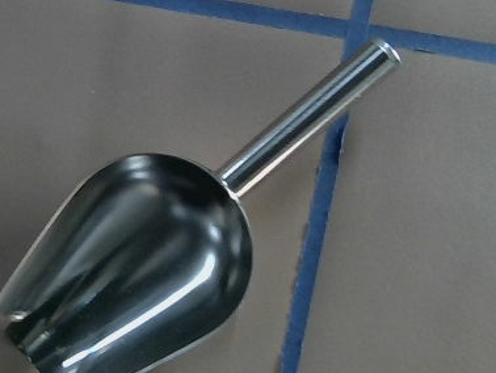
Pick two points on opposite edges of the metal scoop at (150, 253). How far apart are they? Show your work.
Physical size ≈ 21.4 cm
Endpoints: (21, 351), (348, 105)
Apparent size = √((348 − 21)² + (351 − 105)²) = 409 px
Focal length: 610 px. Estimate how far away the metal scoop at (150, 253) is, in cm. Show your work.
Depth = focal length × physical size / apparent size = 610 × 21.4 / 409 = 31.9 cm
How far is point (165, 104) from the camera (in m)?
0.333
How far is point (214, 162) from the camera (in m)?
0.332
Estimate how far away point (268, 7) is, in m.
0.329
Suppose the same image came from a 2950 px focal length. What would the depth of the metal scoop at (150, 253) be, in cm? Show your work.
Depth = focal length × physical size / apparent size = 2950 × 21.4 / 409 = 154.4 cm
